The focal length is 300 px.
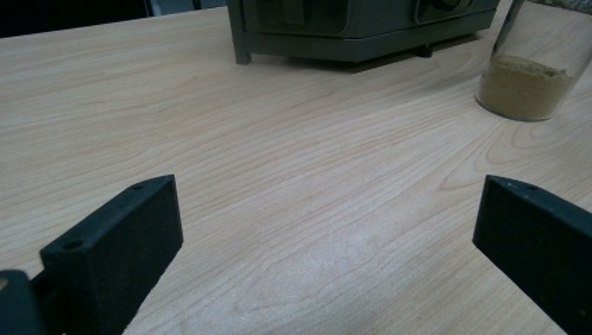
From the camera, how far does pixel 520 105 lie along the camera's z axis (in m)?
0.196

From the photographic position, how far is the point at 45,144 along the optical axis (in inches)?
7.51

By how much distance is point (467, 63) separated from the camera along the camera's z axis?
26.7cm

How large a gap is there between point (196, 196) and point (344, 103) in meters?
0.123

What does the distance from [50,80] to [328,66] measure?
235 mm

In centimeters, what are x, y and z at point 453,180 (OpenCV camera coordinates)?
(8.5, 0.7, 16.3)

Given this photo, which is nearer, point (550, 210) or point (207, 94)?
point (550, 210)

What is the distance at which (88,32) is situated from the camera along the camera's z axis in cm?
33.6

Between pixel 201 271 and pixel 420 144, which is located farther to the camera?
pixel 420 144

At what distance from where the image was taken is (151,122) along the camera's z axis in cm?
20.7

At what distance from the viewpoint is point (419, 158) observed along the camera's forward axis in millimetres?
176

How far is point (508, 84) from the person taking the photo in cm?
19.4

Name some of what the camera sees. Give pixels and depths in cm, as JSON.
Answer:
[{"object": "powder jar", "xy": [524, 87], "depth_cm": 19.0}]

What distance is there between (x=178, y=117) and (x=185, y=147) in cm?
3.5

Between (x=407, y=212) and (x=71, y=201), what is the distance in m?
0.171

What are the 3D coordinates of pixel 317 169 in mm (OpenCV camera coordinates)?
(12, 1, 171)

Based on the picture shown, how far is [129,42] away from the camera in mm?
312
